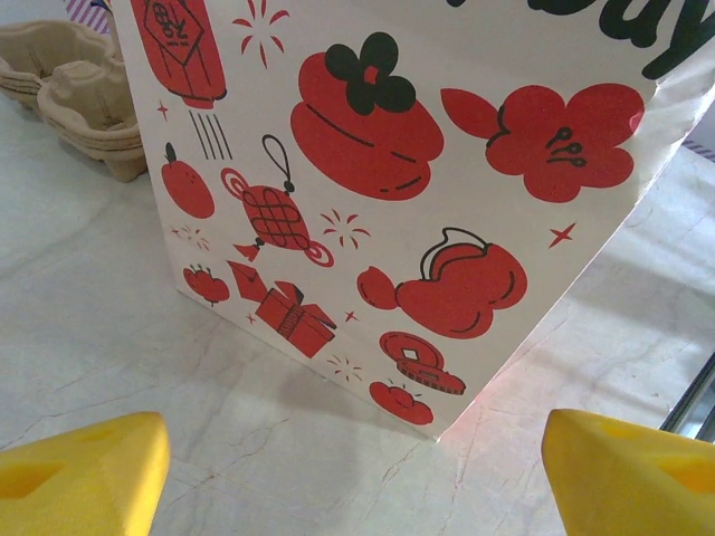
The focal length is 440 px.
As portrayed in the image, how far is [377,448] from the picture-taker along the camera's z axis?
10.32 inches

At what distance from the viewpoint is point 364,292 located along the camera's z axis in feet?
0.696

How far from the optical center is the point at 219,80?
0.565 ft

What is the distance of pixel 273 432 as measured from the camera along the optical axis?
26.0cm

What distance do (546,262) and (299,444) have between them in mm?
178

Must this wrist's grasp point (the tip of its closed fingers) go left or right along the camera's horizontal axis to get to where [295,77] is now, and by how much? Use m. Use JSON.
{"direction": "left", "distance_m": 0.020}

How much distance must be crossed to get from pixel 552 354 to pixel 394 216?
0.219 m

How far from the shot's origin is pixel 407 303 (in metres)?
0.201

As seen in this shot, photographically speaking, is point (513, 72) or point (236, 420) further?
point (236, 420)

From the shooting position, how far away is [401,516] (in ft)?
0.786

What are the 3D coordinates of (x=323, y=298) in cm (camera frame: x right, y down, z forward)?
(-1.5, 1.5, 23.3)

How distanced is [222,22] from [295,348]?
190 mm

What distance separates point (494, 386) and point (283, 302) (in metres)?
0.158

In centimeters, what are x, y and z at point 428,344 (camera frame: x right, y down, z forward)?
(3.8, 3.6, 21.3)

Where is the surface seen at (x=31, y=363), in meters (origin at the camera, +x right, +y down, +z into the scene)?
(-0.196, 0.058, 0.266)

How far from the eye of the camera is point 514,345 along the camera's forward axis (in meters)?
0.185

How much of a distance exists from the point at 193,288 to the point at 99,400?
88 mm

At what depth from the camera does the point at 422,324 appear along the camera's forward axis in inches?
8.08

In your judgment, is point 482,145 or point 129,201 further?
point 129,201

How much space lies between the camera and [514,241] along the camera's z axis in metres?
0.152

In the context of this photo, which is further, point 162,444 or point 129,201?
point 129,201

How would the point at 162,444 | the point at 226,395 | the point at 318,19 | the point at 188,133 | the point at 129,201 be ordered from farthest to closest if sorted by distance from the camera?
the point at 129,201
the point at 226,395
the point at 188,133
the point at 318,19
the point at 162,444

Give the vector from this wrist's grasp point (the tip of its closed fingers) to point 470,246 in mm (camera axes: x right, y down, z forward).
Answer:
(44, -44, 70)

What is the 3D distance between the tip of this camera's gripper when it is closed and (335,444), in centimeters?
18.1

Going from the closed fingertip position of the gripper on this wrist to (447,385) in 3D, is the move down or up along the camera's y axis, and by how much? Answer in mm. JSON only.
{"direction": "down", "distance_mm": 25}

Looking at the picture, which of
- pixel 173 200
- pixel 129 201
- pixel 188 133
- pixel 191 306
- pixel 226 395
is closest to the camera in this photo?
pixel 188 133
